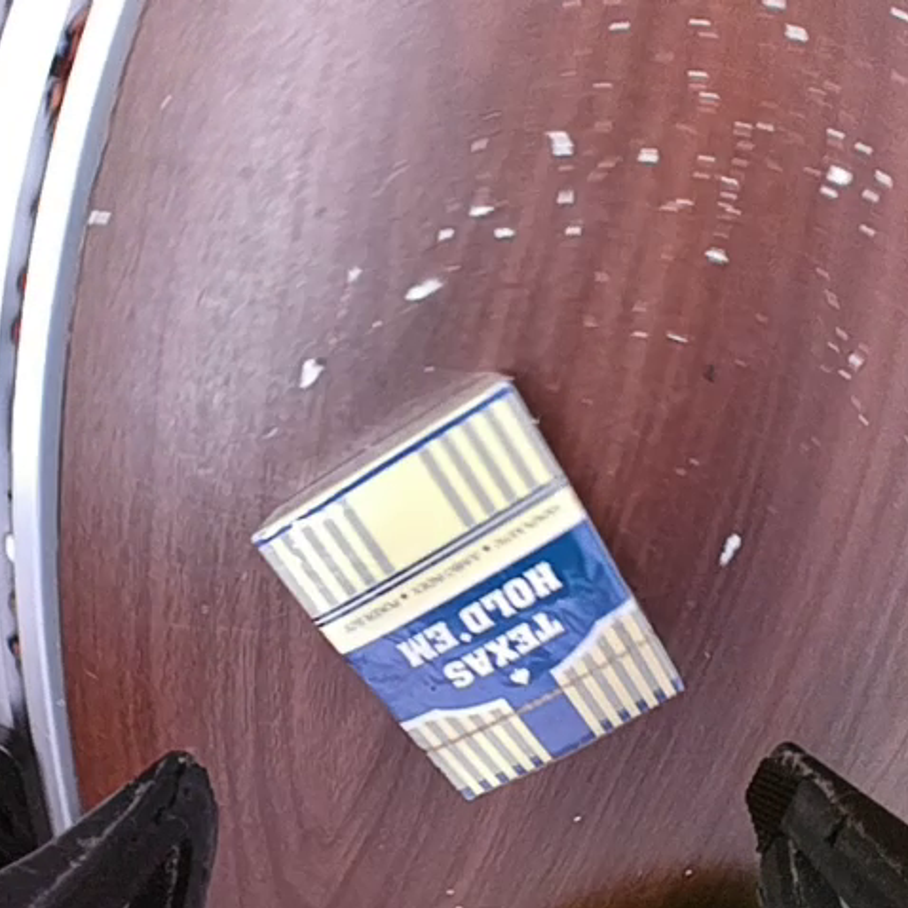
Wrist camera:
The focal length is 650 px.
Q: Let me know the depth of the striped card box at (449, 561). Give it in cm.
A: Along the camera's viewing axis, the striped card box at (449, 561) is 13.7 cm out.
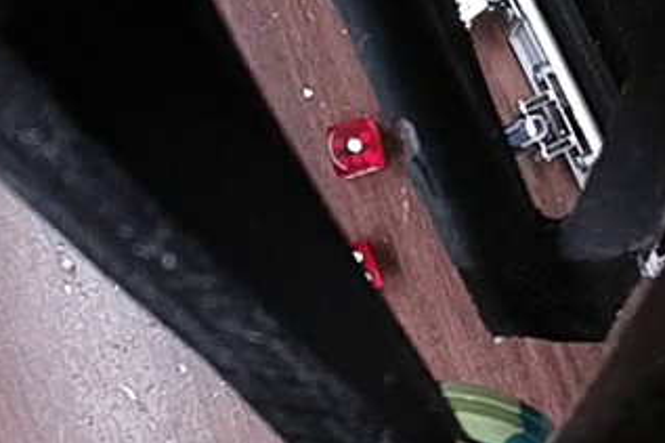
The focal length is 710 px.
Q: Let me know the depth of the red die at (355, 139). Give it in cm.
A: Along the camera's viewing axis, the red die at (355, 139) is 21.6 cm out.
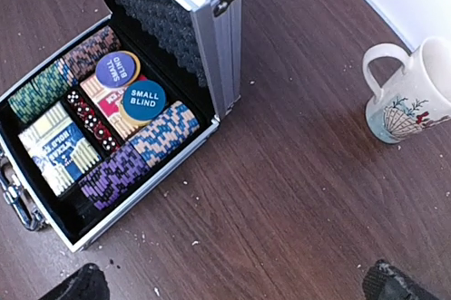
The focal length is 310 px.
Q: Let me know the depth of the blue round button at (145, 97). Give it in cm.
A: Along the camera's viewing axis, the blue round button at (145, 97) is 32.6 cm out.
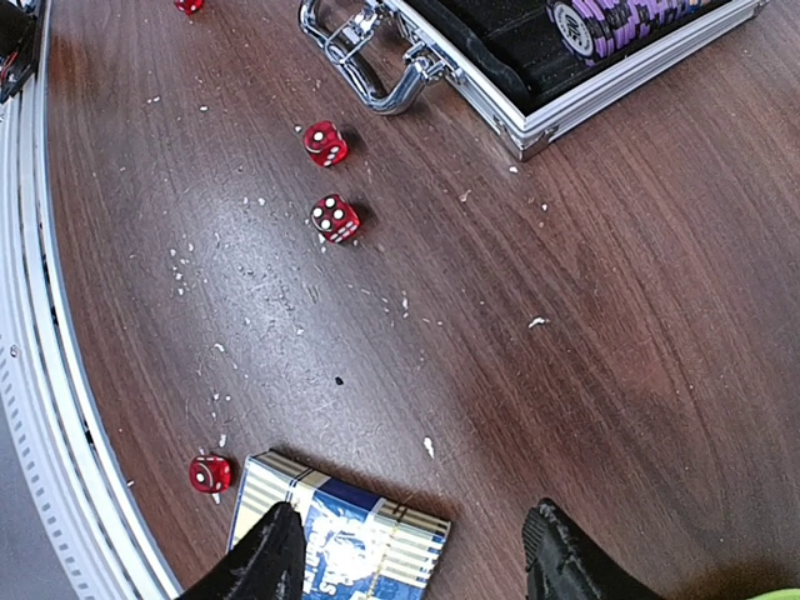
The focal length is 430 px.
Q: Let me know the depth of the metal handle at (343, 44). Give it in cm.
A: Along the camera's viewing axis, the metal handle at (343, 44) is 18.8 cm out.
